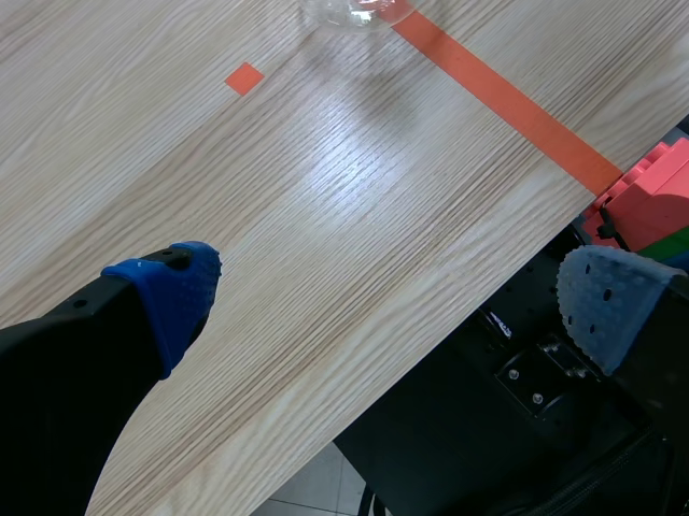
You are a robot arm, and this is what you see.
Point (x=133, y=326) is 15.4 cm above the tabletop.
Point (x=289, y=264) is 0.0 cm above the tabletop.
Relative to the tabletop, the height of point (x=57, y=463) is 16.7 cm.
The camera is 22.9 cm above the tabletop.
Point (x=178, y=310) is 14.2 cm above the tabletop.
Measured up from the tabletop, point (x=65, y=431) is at 16.6 cm.
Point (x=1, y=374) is 17.9 cm above the tabletop.
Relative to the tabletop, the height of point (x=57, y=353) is 17.0 cm.
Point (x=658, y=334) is 14.3 cm above the tabletop.
